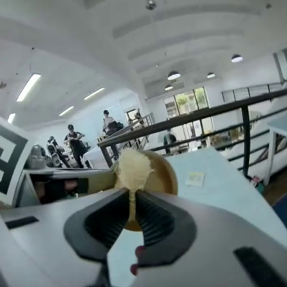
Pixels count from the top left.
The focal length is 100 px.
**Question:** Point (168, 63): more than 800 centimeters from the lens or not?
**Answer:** No

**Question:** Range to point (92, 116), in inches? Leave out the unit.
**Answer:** 199.2

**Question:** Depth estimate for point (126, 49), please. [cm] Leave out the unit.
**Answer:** 273.4

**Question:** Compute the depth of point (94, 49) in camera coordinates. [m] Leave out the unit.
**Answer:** 1.126

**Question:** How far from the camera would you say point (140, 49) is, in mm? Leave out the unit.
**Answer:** 2950

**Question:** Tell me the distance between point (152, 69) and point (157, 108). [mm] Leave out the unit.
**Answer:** 2420

